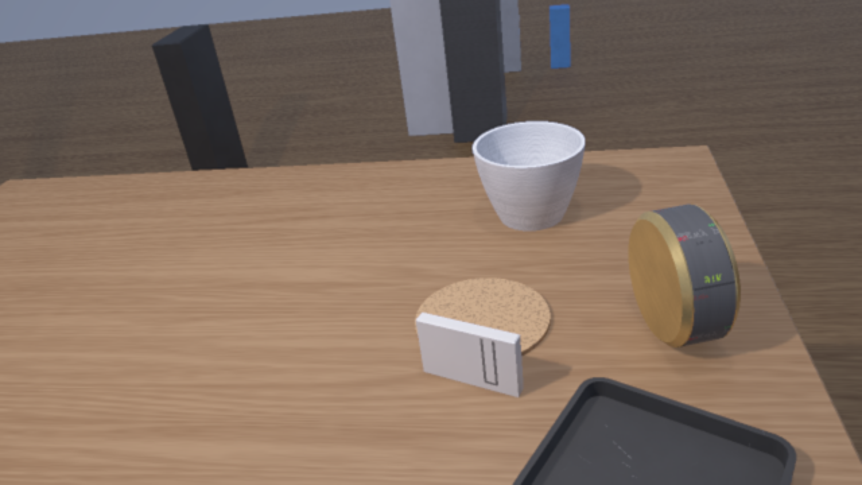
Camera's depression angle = 31°
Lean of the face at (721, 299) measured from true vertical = 13°
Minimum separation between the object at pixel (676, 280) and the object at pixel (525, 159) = 96 mm
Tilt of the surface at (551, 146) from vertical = 11°
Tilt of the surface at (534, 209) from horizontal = 72°
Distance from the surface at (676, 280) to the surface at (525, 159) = 246 mm
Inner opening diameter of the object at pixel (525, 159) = 85 mm
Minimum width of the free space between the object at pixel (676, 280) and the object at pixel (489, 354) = 92 mm
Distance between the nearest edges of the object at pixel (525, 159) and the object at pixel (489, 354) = 158 mm
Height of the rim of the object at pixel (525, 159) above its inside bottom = 65 mm
